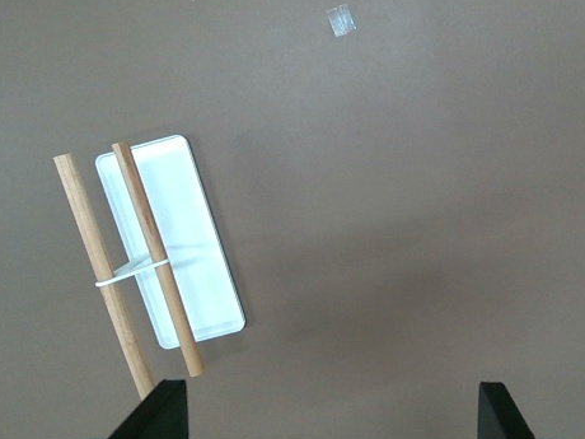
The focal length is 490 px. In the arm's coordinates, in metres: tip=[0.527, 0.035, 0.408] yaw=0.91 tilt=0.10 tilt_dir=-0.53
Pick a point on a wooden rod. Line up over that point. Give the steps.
Wooden rod: at (66, 167)
Going straight down, the gripper lands at: (353, 191)
Error right in the image ~ -0.250 m
Error up in the image ~ 0.049 m
Image right, in the arm's axes = (cos(yaw), sin(yaw)) = (cos(0.91), sin(0.91)) = (0.614, 0.790)
Image up, in the arm's axes = (-sin(yaw), cos(yaw)) = (-0.790, 0.614)
Move = error right * image right + error up * image up = -0.250 * (0.614, 0.790) + 0.049 * (-0.790, 0.614) = (-0.192, -0.167) m
Goal = tip + move = (0.527, 0.035) + (-0.192, -0.167) = (0.335, -0.132) m
Length of the move = sqrt((-0.192)**2 + (-0.167)**2) = 0.254 m
Lined up already (within 0.02 m)? 0.254 >= 0.02, so no
